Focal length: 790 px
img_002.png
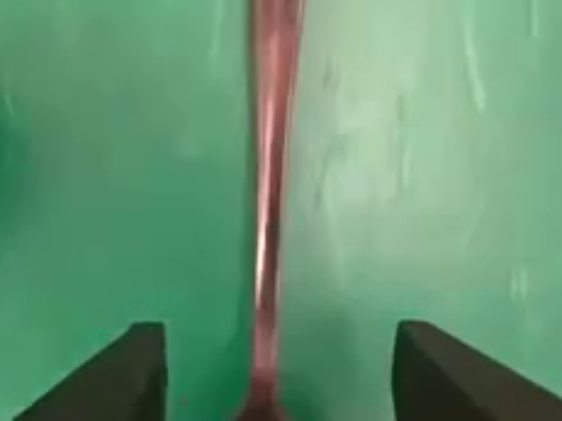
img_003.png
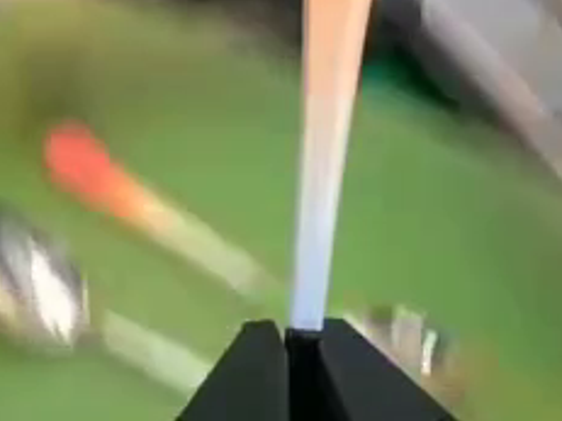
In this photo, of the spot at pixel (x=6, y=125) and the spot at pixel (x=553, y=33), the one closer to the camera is the spot at pixel (x=6, y=125).
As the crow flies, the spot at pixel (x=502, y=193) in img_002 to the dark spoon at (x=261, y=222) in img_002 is 4.3 cm.
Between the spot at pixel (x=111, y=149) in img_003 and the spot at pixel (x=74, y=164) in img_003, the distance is 1.5 cm.
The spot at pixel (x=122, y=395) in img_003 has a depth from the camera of 23.3 cm.
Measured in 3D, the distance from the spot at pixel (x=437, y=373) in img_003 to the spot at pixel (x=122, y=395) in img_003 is 9.3 cm.
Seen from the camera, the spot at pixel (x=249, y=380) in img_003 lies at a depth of 8.3 cm.
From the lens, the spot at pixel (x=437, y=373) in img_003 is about 23.9 cm away.
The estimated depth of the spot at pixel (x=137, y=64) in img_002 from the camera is 13.7 cm.
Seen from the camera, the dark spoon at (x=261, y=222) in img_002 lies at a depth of 13.6 cm.
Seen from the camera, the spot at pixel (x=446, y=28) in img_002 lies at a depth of 14.2 cm.
